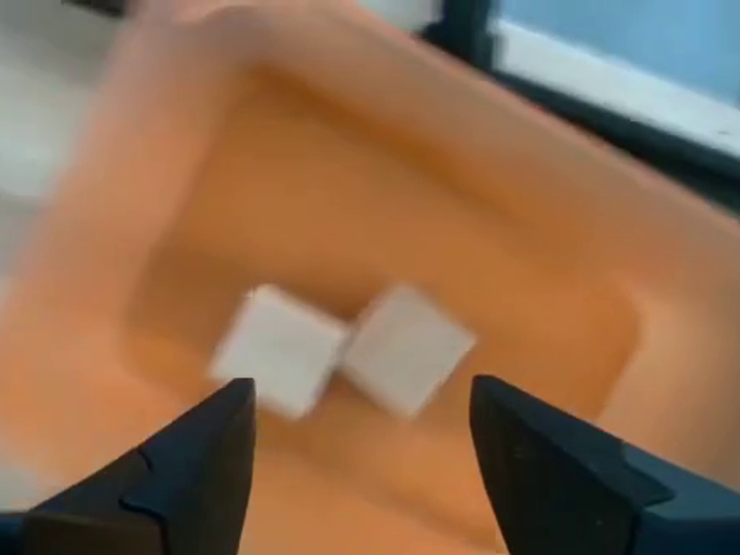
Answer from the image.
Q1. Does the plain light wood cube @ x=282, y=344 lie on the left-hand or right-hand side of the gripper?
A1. Left.

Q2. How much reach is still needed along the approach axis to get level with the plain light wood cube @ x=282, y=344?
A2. 5.5 cm.

